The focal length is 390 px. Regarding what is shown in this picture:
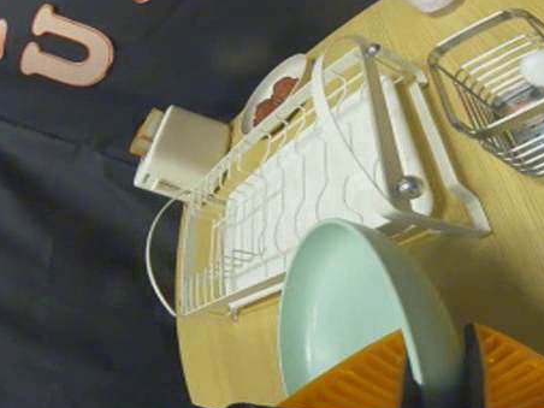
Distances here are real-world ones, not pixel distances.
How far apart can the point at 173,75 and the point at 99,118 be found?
31.3 centimetres

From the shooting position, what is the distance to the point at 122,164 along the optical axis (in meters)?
1.187

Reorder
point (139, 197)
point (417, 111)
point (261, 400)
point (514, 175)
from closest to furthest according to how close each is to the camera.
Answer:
point (514, 175)
point (417, 111)
point (261, 400)
point (139, 197)

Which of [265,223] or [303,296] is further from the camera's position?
[265,223]

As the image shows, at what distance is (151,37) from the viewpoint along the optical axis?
77.9 cm

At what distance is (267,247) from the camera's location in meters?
0.530

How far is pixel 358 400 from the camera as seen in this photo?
95 millimetres

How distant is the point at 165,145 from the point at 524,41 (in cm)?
64.6

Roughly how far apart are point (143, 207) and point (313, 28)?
863 millimetres

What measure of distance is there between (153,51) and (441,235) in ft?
2.567

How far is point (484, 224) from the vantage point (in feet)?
0.870

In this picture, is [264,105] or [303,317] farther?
[264,105]

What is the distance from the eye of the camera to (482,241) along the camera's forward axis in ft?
0.876

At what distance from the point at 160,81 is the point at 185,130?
0.205 m

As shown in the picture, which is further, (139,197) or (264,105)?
(139,197)

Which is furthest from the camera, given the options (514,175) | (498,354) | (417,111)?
(417,111)

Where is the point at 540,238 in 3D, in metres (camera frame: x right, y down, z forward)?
(0.181, 0.030, 0.223)

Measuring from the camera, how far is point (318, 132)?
0.516 meters

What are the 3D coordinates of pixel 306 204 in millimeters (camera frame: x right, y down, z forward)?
(42, 0, 482)

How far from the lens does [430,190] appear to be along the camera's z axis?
322mm

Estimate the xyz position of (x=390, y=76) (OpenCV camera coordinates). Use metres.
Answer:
(0.126, -0.168, 0.413)

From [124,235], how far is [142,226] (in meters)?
0.081

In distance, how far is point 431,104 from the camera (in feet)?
1.181
